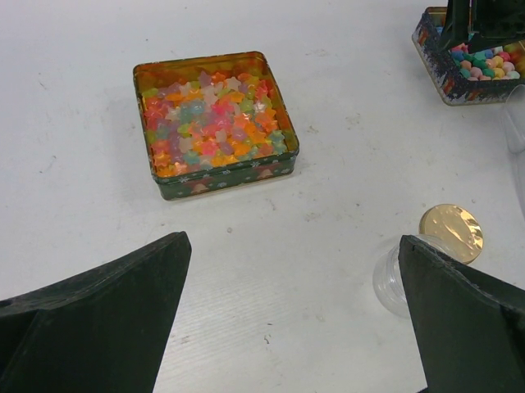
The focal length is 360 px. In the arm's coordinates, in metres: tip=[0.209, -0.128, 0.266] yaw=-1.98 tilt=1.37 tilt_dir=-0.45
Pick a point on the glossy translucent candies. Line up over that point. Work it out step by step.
Glossy translucent candies: pixel (207, 115)
Going straight down, the gripper lands at: (256, 326)
Offset right in the image ≈ -0.083 m
Offset up in the image ≈ 0.259 m
Image right, in the arm's axes = (cos(yaw), sin(yaw)) = (cos(-1.98), sin(-1.98)) = (-0.398, -0.917)
Image up, in the arm's axes = (-sin(yaw), cos(yaw)) = (0.917, -0.398)
Move = offset right × image right + offset up × image up = -0.083 × (-0.398, -0.917) + 0.259 × (0.917, -0.398) = (0.271, -0.027) m
Goal = tip + move = (0.209, -0.128) + (0.271, -0.027) = (0.480, -0.155) m
Distance to move = √(0.271² + (-0.027)²) = 0.272 m
Lined up already (within 0.02 m)? 0.272 ≥ 0.02, so no
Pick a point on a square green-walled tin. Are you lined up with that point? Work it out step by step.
Square green-walled tin: pixel (231, 175)
Going straight down, the gripper lands at: (256, 326)
Offset right in the image ≈ -0.041 m
Offset up in the image ≈ 0.163 m
Image right, in the arm's axes = (cos(yaw), sin(yaw)) = (cos(-1.98), sin(-1.98)) = (-0.398, -0.917)
Image up, in the arm's axes = (-sin(yaw), cos(yaw)) = (0.917, -0.398)
Move = offset right × image right + offset up × image up = -0.041 × (-0.398, -0.917) + 0.163 × (0.917, -0.398) = (0.166, -0.027) m
Goal = tip + move = (0.209, -0.128) + (0.166, -0.027) = (0.375, -0.155) m
Distance to move = √(0.166² + (-0.027)²) = 0.168 m
Lined up (within 0.02 m)? 0.168 ≥ 0.02, so no
